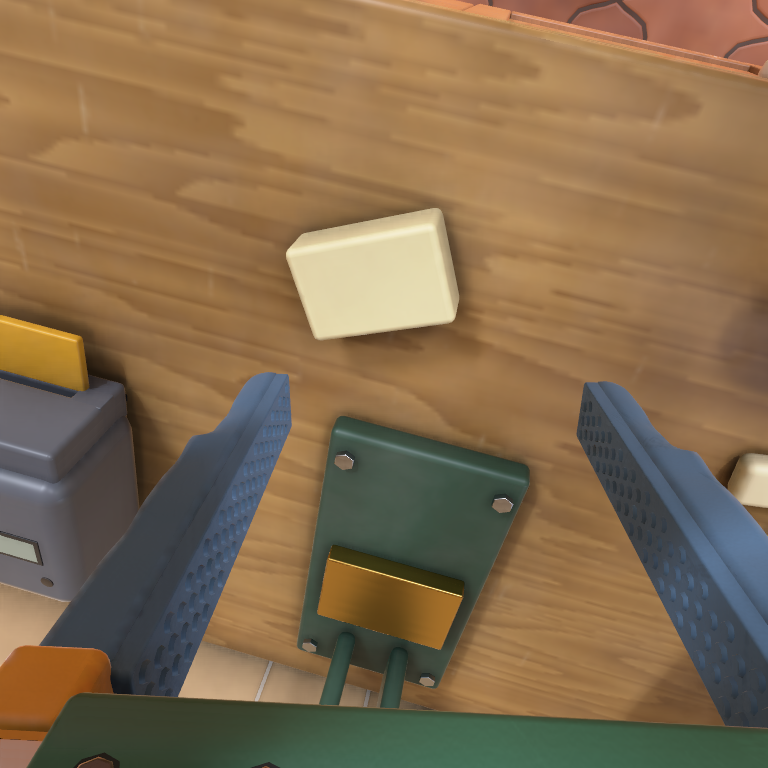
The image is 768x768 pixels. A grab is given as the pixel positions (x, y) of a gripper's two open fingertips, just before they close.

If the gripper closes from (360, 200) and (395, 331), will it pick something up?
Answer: Yes

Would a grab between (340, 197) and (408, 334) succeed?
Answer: Yes

